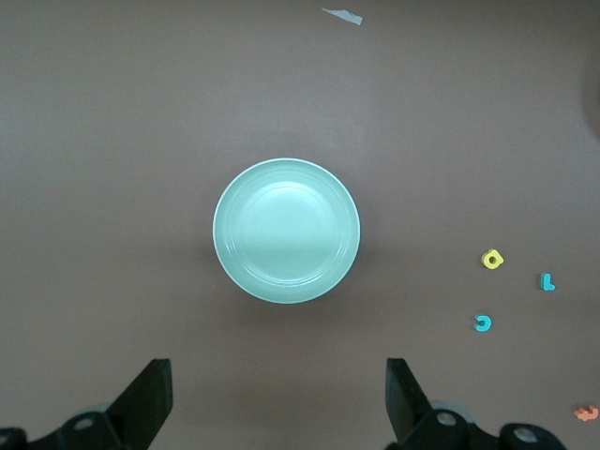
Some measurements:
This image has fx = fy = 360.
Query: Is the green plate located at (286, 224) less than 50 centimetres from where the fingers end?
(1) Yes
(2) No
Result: 1
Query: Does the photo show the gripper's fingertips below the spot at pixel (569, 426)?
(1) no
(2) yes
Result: 1
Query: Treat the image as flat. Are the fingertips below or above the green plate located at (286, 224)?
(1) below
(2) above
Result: 1
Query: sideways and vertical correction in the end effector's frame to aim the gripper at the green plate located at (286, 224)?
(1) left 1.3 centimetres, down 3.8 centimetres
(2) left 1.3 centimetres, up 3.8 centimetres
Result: 2
